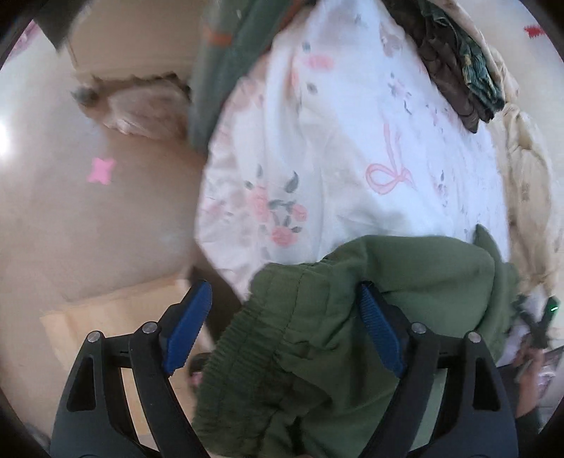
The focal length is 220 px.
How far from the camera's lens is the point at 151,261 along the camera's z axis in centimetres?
43.5

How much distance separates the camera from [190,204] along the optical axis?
0.48 m

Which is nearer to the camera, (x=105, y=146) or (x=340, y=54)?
(x=340, y=54)

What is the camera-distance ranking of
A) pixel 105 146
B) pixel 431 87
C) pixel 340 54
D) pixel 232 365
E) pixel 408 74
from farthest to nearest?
1. pixel 105 146
2. pixel 431 87
3. pixel 408 74
4. pixel 340 54
5. pixel 232 365

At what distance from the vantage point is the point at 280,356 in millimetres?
96

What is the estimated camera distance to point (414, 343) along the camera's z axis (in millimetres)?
61

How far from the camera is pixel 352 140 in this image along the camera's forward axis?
11.4 cm

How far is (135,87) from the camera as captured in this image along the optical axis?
0.34 metres

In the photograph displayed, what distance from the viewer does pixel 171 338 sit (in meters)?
0.06

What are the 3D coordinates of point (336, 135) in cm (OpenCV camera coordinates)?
(3.0, -5.3, 11.5)

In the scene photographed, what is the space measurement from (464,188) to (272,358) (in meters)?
0.32

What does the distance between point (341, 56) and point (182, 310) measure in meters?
0.18

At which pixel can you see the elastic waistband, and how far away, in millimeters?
[254, 338], 99 millimeters

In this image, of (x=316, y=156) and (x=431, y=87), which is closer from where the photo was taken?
(x=316, y=156)

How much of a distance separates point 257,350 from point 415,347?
74mm

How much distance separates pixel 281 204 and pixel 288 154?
0.03 m

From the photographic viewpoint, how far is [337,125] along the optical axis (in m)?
0.12

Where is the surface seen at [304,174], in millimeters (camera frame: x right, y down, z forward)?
(12, -31, 123)
